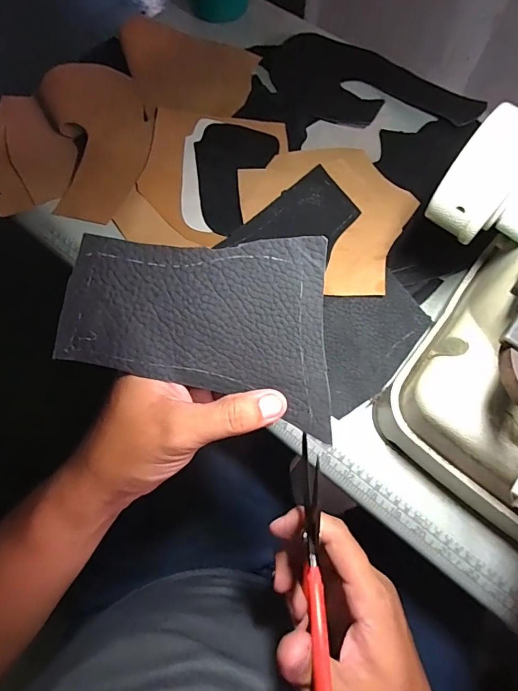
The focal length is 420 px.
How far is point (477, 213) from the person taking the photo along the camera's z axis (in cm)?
25.9

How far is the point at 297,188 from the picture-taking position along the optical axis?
0.461m

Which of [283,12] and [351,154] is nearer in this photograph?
[351,154]

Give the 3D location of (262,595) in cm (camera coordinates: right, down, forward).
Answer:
(0.3, 23.6, 40.6)

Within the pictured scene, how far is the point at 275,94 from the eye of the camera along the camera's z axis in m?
0.541

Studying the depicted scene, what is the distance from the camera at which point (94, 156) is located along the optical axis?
0.481m

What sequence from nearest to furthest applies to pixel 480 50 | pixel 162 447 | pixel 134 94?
pixel 162 447
pixel 134 94
pixel 480 50

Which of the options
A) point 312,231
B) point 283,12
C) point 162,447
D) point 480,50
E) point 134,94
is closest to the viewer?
point 162,447

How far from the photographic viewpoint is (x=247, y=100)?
20.39 inches

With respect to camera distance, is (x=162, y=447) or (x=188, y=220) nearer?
(x=162, y=447)

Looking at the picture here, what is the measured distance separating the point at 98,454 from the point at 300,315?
0.147 m

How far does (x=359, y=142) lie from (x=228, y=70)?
0.686 feet

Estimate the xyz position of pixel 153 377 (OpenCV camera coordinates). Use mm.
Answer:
(-64, 19, 259)

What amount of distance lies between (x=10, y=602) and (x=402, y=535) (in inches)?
12.05

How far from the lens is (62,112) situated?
0.493 metres

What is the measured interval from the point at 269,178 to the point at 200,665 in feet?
1.472

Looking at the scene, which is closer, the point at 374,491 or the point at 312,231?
the point at 374,491

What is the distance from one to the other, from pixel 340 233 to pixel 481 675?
3.454 feet

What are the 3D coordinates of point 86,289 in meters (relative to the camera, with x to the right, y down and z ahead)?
(-0.102, -0.033, 0.247)

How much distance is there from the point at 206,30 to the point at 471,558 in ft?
2.535

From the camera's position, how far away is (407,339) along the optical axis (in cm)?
42.1

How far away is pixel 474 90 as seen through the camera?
1033 millimetres

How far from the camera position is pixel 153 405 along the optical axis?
24.9 centimetres
